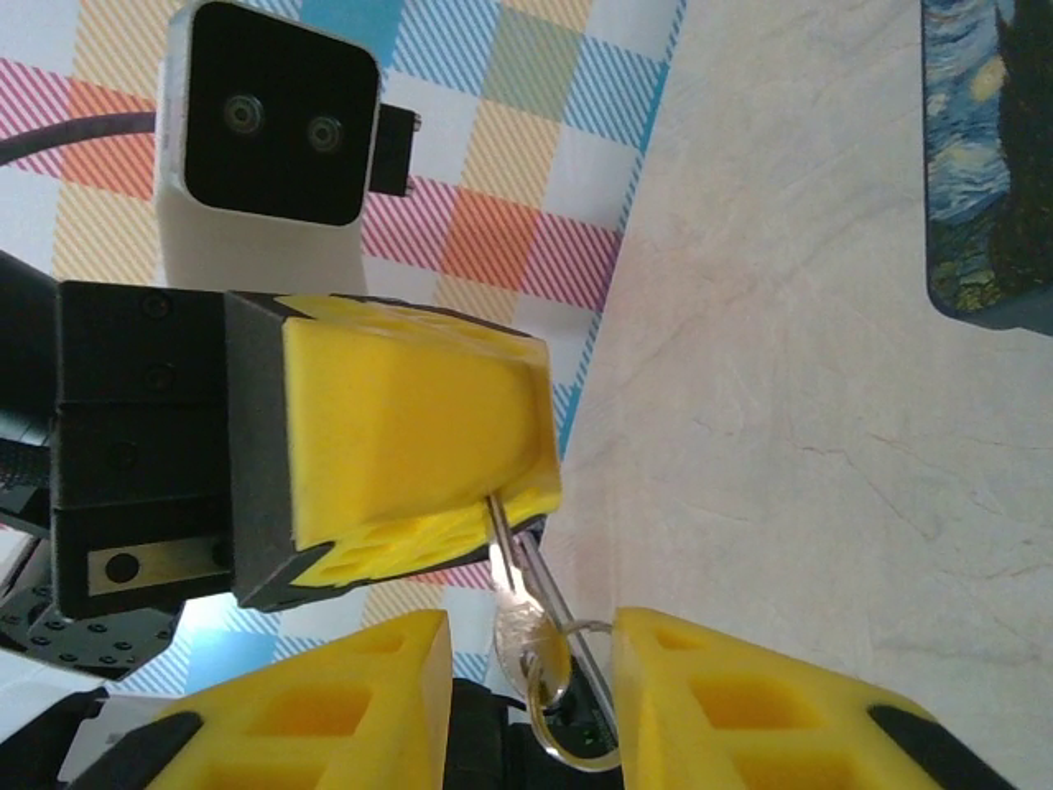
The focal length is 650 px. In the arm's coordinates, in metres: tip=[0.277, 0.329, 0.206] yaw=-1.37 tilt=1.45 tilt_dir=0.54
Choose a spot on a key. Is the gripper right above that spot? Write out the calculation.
Key: at (524, 601)
Where the gripper would land: (529, 640)
Offset right in the image ≈ 0.001 m
Offset up in the image ≈ 0.006 m
Image right, in the arm's axes = (cos(yaw), sin(yaw)) = (cos(-1.37), sin(-1.37)) = (0.199, -0.980)
Image up, in the arm's axes = (-sin(yaw), cos(yaw)) = (0.980, 0.199)
Move = offset right × image right + offset up × image up = 0.001 × (0.199, -0.980) + 0.006 × (0.980, 0.199) = (0.006, 0.000) m
Goal = tip + move = (0.277, 0.329) + (0.006, 0.000) = (0.283, 0.329) m
Length of the move = √(0.006² + 0.000²) = 0.006 m
Lined up (within 0.02 m)? 0.006 < 0.02, so yes
